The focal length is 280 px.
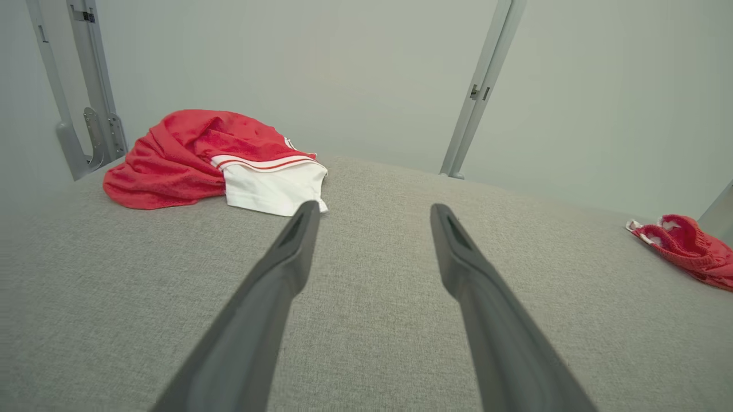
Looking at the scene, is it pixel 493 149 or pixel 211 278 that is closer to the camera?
pixel 211 278

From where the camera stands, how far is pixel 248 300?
0.216 ft

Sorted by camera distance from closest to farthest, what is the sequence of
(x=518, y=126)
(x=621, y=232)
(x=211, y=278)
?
(x=211, y=278)
(x=621, y=232)
(x=518, y=126)

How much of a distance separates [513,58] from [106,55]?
101.6 cm

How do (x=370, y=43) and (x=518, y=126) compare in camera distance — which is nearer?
(x=370, y=43)

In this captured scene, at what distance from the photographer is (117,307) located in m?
0.195

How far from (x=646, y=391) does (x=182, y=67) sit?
0.965 metres

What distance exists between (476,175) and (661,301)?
0.571m

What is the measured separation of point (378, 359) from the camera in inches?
7.87

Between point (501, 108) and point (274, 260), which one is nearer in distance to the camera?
point (274, 260)

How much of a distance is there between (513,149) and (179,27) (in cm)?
91.6

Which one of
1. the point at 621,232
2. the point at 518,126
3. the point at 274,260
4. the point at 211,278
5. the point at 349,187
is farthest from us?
the point at 518,126

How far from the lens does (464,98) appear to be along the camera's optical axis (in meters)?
0.718

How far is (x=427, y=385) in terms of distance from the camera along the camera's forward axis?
19.2 cm

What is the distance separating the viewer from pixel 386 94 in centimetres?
71.6

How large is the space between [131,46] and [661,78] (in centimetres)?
135.2

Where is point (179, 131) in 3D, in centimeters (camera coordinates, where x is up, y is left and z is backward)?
(7.5, 22.1, -32.7)

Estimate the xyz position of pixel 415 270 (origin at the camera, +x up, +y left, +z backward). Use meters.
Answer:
(-0.074, -0.048, -0.272)

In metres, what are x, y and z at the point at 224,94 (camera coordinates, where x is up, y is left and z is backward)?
(0.260, 0.368, -0.720)

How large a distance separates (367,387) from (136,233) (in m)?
0.242

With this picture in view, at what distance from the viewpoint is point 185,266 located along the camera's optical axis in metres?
0.231

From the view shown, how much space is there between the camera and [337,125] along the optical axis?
0.758 meters

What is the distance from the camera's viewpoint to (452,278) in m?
0.080
